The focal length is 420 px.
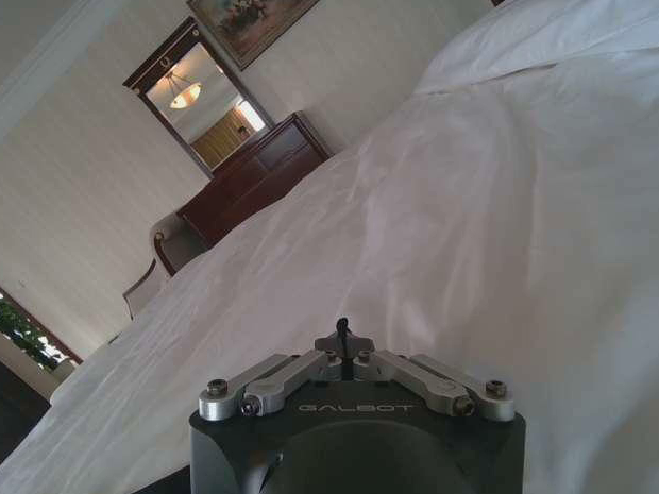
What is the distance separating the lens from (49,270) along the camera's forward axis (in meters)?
3.834

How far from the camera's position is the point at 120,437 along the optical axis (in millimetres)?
455

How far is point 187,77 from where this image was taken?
126.33 inches

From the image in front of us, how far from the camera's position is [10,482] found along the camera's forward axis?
60.6cm

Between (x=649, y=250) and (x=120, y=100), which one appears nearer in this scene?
(x=649, y=250)

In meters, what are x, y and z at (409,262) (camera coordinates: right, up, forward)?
(0.067, -0.014, 0.351)

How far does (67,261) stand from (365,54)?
320.9 cm

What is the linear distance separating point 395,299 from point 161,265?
293.1 centimetres

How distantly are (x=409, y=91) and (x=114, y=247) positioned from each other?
2887 millimetres

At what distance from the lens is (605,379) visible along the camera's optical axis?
145 millimetres

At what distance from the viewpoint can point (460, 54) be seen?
91.7 cm

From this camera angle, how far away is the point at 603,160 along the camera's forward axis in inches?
9.97

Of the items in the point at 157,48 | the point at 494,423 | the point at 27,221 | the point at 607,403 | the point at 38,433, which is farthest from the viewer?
the point at 27,221

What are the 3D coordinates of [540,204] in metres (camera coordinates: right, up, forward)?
(0.127, 0.026, 0.251)

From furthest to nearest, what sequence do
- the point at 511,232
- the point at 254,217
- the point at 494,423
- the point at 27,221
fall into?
the point at 27,221
the point at 254,217
the point at 511,232
the point at 494,423

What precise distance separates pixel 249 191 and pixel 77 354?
105.64 inches

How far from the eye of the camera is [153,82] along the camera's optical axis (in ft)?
10.524

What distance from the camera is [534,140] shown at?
14.67 inches

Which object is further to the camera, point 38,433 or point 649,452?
point 38,433

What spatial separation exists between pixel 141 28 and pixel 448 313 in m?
3.687

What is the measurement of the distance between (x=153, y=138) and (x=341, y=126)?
1554 millimetres

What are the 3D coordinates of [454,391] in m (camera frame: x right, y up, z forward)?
(0.037, -0.043, 0.122)

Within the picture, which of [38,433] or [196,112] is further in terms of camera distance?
[196,112]
